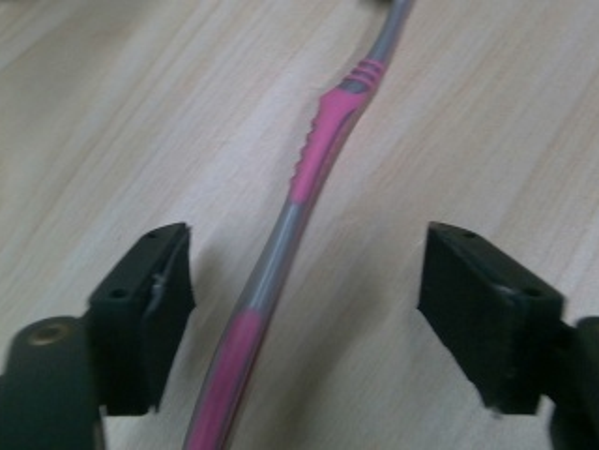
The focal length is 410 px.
Prompt: Where along the depth axis is point (113, 227), counting from the camera?
Response: 12.0 cm

Prompt: I want to know how far point (242, 149) is from the camera.
Response: 12.8 cm

Prompt: How far is point (88, 424) from where the picture was taken?
Response: 4.8 cm

Prompt: Let me know the depth of point (562, 64).
Response: 14.5 cm

Prompt: camera to point (133, 255) longer than camera to point (341, 240)?
Response: nope

